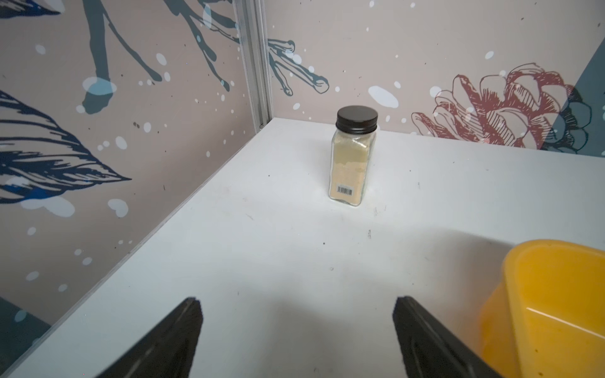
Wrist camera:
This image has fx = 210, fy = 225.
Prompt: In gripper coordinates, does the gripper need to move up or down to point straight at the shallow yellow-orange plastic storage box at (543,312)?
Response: Down.

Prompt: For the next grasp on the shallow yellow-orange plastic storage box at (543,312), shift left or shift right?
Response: right

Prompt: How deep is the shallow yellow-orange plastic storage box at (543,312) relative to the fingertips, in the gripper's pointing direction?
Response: Approximately 0.043 m.

